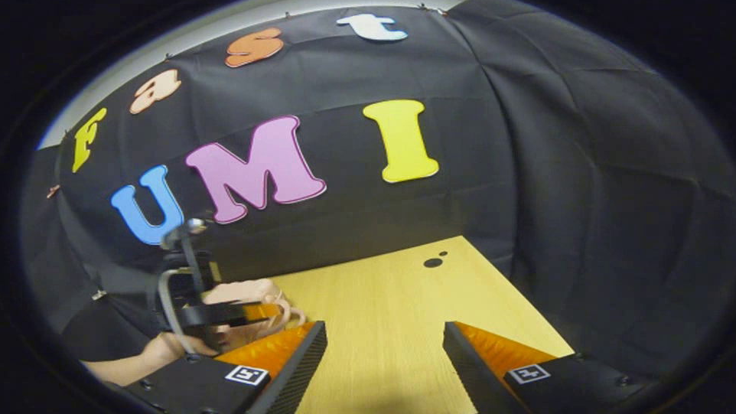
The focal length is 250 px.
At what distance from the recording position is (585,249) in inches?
22.11

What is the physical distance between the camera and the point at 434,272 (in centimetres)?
64.2

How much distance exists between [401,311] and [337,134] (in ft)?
1.77

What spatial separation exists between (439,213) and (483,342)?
0.69m

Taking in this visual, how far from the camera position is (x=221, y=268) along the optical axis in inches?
28.61

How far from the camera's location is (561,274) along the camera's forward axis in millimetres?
662

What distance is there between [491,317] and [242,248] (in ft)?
2.43

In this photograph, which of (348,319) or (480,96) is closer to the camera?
(348,319)

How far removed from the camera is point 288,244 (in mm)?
733

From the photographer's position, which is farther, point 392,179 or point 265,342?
point 392,179

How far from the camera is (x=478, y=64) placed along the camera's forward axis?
0.62 m

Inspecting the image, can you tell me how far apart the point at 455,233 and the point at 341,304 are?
1.522ft

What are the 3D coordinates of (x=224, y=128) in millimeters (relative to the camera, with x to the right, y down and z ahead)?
(-410, -268, 587)

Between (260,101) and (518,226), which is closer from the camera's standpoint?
(260,101)

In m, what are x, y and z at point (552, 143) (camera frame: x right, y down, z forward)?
(0.559, -0.247, 0.578)

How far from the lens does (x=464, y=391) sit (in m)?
0.26

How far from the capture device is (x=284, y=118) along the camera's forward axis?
0.61 m

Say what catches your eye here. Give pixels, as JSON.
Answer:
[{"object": "suitcase", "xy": [247, 292]}]
